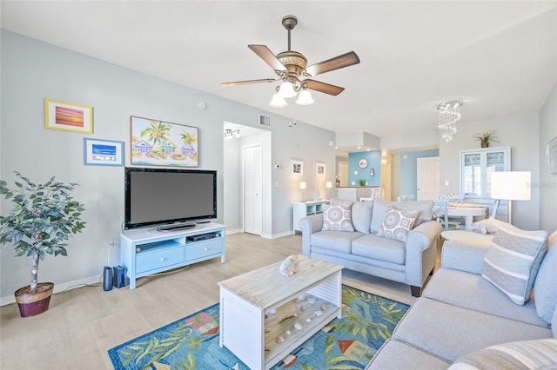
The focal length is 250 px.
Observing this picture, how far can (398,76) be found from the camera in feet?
10.8

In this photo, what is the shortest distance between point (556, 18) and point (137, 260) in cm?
462

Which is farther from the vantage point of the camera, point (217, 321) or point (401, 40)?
point (401, 40)

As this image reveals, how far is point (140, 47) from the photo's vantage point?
8.57ft

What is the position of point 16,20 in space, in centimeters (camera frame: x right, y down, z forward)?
(-236, -148, 221)

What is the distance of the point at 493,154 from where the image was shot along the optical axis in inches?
216

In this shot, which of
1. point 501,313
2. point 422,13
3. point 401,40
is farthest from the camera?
point 401,40

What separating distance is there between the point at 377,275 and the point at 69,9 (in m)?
3.85

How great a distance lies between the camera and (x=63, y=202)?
233 cm

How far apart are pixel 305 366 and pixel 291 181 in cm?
416

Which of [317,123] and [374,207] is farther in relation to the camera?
[317,123]

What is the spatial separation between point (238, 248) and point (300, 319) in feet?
8.21

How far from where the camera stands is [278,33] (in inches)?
91.6

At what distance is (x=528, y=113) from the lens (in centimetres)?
514

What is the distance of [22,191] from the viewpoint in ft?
7.72

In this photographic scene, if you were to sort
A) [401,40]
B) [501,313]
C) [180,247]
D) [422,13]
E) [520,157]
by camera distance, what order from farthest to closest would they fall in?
[520,157] → [180,247] → [401,40] → [422,13] → [501,313]

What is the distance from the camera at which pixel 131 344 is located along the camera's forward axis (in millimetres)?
1792

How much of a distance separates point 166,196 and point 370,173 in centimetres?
643

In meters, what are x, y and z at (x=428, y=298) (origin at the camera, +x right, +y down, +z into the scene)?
(0.96, 0.73, 1.57)

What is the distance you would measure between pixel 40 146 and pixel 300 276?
2940 mm

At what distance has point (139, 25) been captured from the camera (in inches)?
88.5

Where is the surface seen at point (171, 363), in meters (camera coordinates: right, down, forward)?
(-0.71, 1.18, 1.62)

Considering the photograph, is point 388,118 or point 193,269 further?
point 388,118
